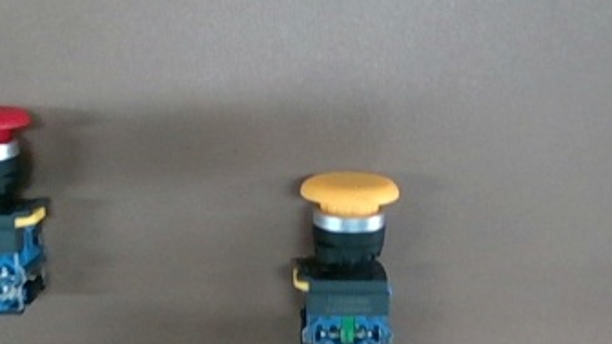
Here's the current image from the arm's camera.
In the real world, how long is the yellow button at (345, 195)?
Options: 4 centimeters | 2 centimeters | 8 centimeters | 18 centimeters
4 centimeters
